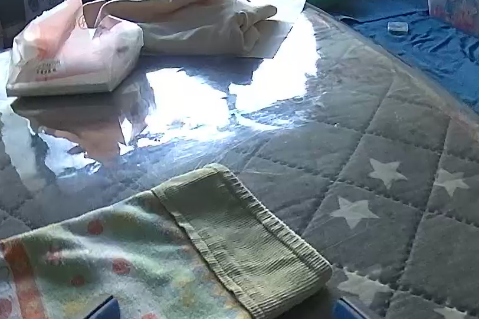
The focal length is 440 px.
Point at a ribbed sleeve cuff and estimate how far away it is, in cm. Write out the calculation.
Pixel: (251, 243)
Opposite edges: (207, 265), (270, 210)
Span in the image = sqrt((270 - 207)^2 + (265 - 210)^2) = 84 px
Physical span ≈ 4.0 cm
Depth = focal length * physical span / span in the image = 440 * 4.0 / 84 = 21.0 cm
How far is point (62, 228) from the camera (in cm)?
21.6
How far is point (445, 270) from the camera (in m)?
0.178
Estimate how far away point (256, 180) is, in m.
0.242
